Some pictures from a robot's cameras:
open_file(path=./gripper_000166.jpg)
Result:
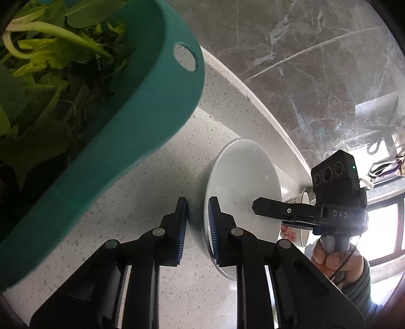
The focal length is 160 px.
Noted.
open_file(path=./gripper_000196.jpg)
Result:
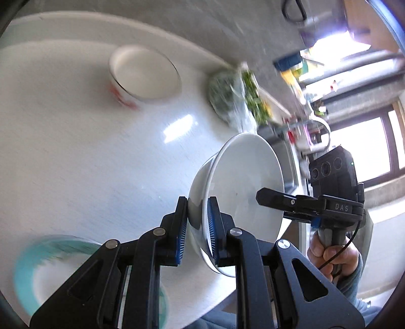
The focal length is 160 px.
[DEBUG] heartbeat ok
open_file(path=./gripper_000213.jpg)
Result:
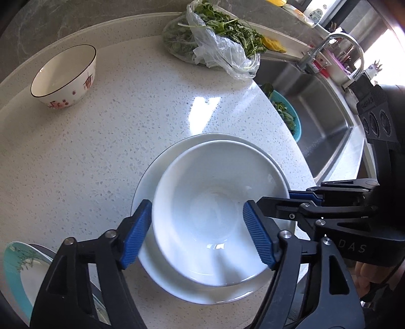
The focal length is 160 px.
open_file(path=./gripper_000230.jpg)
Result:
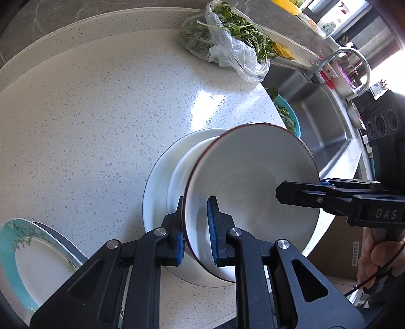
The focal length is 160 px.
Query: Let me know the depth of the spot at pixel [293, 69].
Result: 45.5 centimeters
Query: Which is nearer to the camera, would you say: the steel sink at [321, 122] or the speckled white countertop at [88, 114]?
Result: the speckled white countertop
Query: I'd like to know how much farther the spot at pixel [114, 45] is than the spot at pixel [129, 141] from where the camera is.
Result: 2.6 centimeters
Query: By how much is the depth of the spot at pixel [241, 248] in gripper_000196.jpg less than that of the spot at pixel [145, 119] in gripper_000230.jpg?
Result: 12.5 centimeters
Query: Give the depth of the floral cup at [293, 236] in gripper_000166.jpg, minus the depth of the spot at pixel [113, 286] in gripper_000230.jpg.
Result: 17.0 centimeters
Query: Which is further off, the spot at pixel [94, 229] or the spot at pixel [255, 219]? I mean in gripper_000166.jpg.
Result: the spot at pixel [255, 219]
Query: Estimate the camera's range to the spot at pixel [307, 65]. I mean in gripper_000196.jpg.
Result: 36.1 centimeters
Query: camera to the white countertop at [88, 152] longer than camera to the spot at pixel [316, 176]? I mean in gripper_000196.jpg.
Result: no
